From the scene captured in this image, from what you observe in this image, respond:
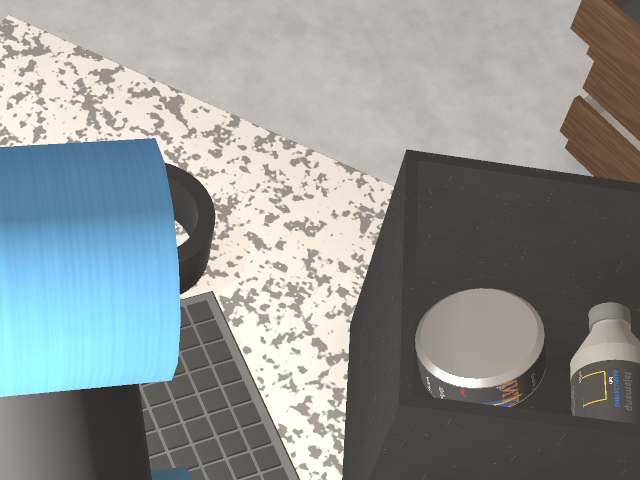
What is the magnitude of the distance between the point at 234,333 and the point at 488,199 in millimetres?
245

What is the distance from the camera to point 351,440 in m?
1.125

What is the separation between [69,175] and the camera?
59.1cm

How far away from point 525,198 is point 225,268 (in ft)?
0.913

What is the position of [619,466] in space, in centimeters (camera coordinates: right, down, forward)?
(18.9, 14.3, 98.0)

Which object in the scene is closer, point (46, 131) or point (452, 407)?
point (452, 407)

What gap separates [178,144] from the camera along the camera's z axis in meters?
1.306

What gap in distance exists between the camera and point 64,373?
0.597 m

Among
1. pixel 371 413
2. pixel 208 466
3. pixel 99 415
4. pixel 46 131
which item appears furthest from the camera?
pixel 46 131

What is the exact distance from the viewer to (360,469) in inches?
41.67

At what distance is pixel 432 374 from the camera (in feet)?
3.303

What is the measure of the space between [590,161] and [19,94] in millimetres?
1366

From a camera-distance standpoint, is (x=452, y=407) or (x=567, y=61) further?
(x=567, y=61)

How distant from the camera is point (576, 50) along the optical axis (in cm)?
268.1

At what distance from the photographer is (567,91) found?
8.598 ft

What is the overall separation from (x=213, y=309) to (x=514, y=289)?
231 mm

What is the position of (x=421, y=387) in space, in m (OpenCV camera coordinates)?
(0.078, 0.114, 1.200)
